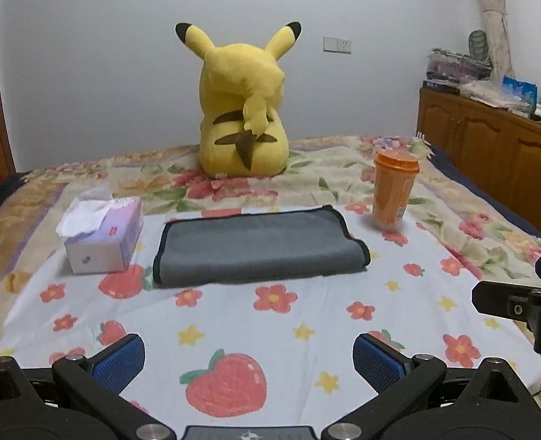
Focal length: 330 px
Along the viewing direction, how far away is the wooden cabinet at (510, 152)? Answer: 121.6 cm.
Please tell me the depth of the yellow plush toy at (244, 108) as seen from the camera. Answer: 76.0 cm.
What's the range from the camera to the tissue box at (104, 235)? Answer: 42.1 cm.
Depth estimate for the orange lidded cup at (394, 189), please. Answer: 53.8 cm.
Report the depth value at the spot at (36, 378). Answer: 7.2 cm.
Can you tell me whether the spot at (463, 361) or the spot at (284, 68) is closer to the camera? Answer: The spot at (463, 361).
